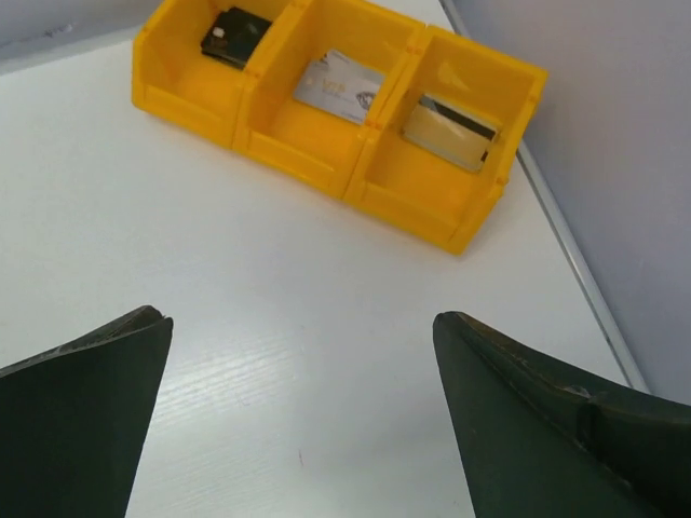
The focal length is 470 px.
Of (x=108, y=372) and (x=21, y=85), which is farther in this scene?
(x=21, y=85)

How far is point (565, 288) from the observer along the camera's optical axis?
1.536ft

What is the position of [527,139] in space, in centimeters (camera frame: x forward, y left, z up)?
(52.3, -19.7, 13.0)

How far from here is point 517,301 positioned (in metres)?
0.462

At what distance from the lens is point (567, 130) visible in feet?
1.509

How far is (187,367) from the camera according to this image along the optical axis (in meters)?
0.422

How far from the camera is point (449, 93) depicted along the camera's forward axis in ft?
1.660

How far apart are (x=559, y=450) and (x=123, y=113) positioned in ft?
1.748

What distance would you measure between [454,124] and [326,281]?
216 mm

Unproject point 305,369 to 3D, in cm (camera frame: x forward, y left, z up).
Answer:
(42.9, 3.8, -10.2)

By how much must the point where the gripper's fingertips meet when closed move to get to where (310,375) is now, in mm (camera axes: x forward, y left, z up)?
(280, 18, -89)

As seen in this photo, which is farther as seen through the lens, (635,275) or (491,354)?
(635,275)

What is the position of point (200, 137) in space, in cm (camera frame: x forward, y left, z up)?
(48.8, 15.6, 13.0)

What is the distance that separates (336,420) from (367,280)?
0.438ft

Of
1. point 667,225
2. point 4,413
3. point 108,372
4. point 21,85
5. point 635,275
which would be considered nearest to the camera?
point 4,413

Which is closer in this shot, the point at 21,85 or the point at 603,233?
the point at 603,233

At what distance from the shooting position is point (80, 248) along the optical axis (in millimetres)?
447

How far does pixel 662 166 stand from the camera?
37.3 cm

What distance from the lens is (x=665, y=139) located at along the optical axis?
36.3 cm

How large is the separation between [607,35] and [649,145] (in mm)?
95

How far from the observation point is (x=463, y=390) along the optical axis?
0.124 meters

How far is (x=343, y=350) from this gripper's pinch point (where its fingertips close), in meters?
0.296

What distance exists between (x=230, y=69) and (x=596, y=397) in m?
0.520

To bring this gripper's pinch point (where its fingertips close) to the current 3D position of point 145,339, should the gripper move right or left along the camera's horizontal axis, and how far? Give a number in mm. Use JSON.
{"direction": "left", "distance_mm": 39}

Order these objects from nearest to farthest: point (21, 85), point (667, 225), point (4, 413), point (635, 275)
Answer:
point (4, 413) < point (667, 225) < point (635, 275) < point (21, 85)

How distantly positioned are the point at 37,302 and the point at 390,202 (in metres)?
0.355

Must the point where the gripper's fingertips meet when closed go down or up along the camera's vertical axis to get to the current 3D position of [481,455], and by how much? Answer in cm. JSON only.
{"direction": "down", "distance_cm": 2.9}
